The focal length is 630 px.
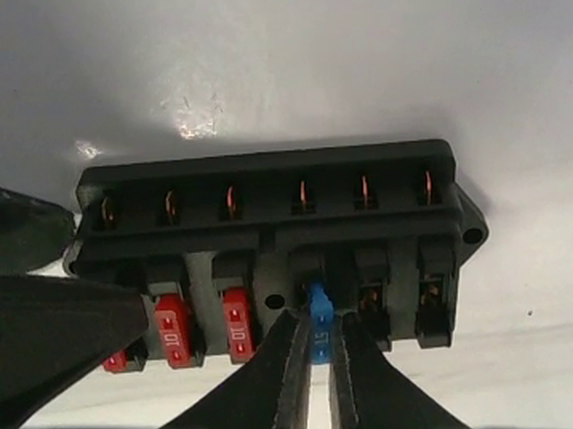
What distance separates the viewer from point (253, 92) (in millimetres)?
152

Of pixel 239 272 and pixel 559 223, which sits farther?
pixel 559 223

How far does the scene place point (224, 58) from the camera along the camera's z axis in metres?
0.148

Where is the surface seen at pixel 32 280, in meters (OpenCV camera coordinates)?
(-0.049, 0.013, 0.125)

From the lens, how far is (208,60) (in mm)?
148

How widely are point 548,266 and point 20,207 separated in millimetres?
144

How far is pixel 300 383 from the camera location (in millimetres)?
95

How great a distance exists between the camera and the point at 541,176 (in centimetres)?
16.5

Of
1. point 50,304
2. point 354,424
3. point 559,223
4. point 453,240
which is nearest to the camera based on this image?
point 354,424

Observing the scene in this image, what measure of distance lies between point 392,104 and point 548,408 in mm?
139

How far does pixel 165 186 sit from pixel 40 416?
0.118 meters

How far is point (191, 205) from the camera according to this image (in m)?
0.155

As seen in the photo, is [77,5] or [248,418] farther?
[77,5]

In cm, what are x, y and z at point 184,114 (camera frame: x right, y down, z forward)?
(-2.4, -2.4, 15.6)

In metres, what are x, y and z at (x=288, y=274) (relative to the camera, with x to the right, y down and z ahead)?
(0.001, 0.014, 0.148)

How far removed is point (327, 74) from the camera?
149mm

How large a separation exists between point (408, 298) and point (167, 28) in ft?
0.277

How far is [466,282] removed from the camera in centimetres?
18.6

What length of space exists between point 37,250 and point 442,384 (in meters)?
0.138

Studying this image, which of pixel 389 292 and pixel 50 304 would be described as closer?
pixel 50 304

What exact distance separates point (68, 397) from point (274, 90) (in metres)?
0.135

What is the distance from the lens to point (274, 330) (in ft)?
0.406

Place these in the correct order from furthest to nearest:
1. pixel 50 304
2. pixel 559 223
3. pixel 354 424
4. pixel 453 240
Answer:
pixel 559 223, pixel 453 240, pixel 50 304, pixel 354 424
